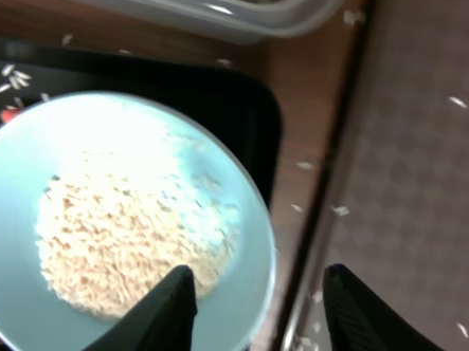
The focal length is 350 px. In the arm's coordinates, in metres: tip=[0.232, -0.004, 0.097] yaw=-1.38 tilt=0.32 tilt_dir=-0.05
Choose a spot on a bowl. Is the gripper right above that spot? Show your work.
Bowl: pixel (103, 122)
Spot straight below the gripper: (246, 216)
Offset right in the picture ~ -0.058 m
Offset up in the picture ~ 0.042 m
Picture right, in the arm's axes = (cos(yaw), sin(yaw)) = (cos(-1.38), sin(-1.38)) = (0.190, -0.982)
Picture up, in the arm's axes = (-sin(yaw), cos(yaw)) = (0.982, 0.190)
Move = offset right * picture right + offset up * picture up = -0.058 * (0.190, -0.982) + 0.042 * (0.982, 0.190) = (0.030, 0.065) m
Target = tip + move = (0.232, -0.004) + (0.030, 0.065) = (0.262, 0.061) m
Distance to move = sqrt(0.030**2 + 0.065**2) = 0.072 m
Lined up (within 0.02 m)? 0.072 >= 0.02, so no
